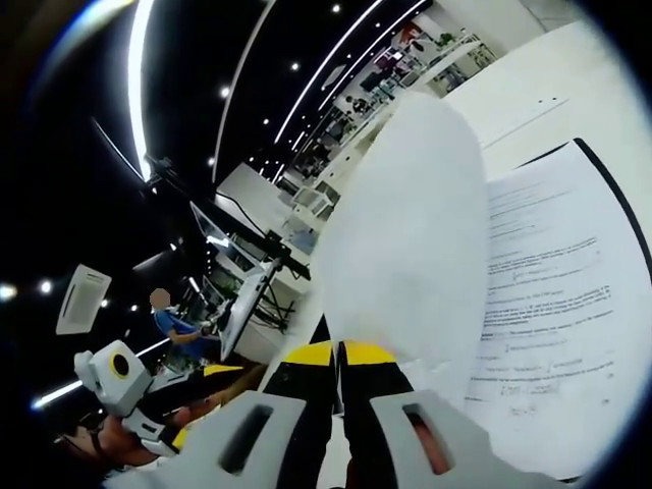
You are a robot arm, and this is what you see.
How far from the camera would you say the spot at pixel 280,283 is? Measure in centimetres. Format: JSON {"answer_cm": 199}
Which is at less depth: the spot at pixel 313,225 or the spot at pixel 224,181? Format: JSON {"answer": "spot at pixel 313,225"}
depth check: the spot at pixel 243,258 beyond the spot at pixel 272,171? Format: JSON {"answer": false}
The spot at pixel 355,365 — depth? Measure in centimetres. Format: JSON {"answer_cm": 8}
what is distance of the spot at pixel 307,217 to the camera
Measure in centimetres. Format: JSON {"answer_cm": 357}
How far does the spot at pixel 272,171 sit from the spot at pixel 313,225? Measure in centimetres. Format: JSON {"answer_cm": 258}
